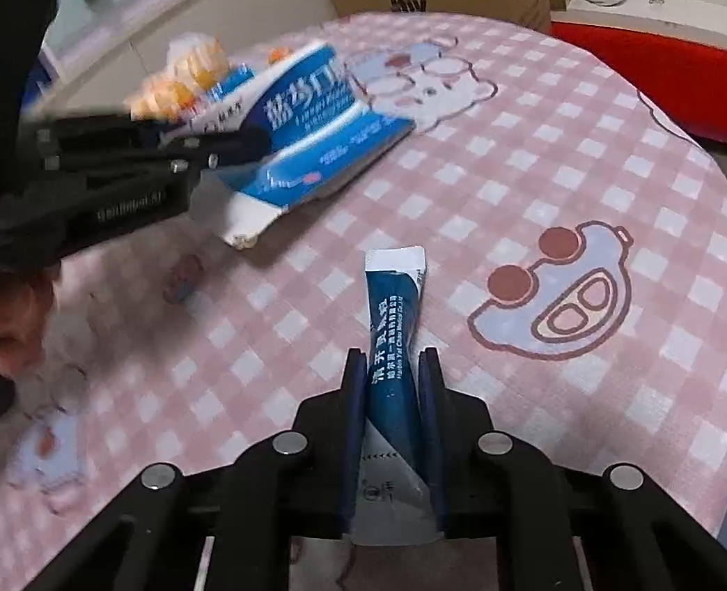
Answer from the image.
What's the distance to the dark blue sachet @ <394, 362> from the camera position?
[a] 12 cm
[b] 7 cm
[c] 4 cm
a
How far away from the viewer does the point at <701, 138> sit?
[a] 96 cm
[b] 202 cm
a
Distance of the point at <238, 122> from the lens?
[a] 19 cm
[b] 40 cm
a
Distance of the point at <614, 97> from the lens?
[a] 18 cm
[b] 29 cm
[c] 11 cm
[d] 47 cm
a
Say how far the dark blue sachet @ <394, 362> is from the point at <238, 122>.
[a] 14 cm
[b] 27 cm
a
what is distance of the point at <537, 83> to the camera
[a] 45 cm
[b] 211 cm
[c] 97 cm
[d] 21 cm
d
